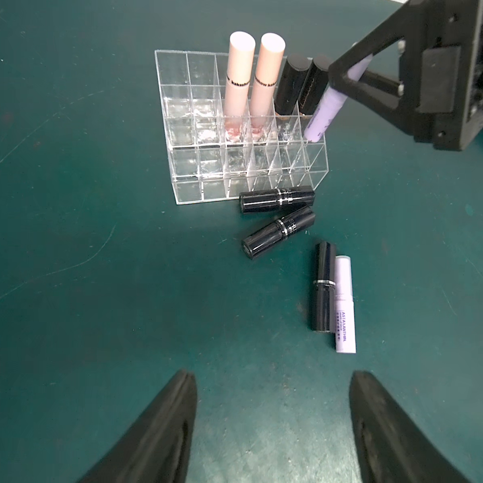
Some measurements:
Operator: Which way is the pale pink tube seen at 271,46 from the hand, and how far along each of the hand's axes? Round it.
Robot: left: 0 centimeters / up: 11 centimeters / forward: 17 centimeters
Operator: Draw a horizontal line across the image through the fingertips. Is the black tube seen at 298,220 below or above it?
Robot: above
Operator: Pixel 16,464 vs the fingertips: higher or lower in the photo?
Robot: lower
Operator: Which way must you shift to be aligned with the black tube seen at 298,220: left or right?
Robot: right
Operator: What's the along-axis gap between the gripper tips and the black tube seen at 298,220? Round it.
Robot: ~17 centimeters
